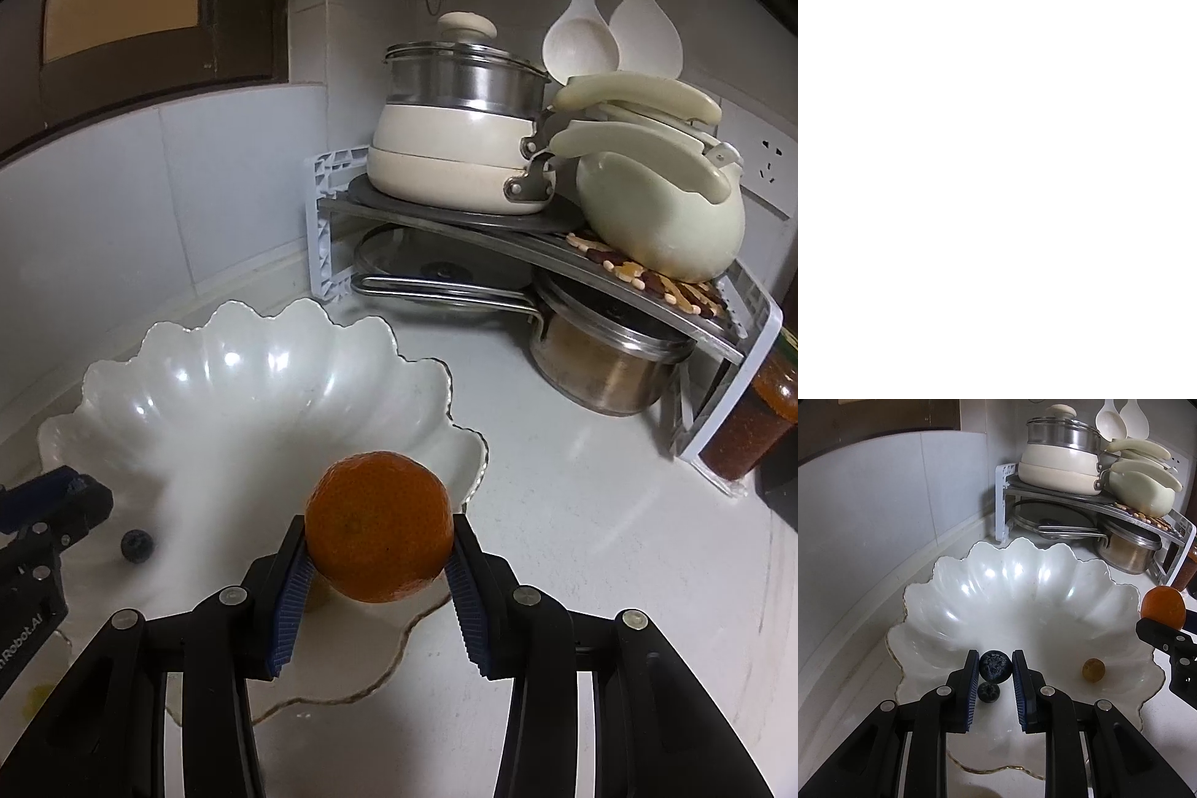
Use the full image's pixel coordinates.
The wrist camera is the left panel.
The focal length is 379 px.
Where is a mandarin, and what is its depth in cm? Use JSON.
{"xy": [377, 525], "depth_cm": 9.2}
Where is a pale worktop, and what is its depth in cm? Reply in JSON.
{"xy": [588, 489], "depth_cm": 24.6}
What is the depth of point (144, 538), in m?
0.191
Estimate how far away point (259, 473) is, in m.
0.245
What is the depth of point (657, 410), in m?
0.304
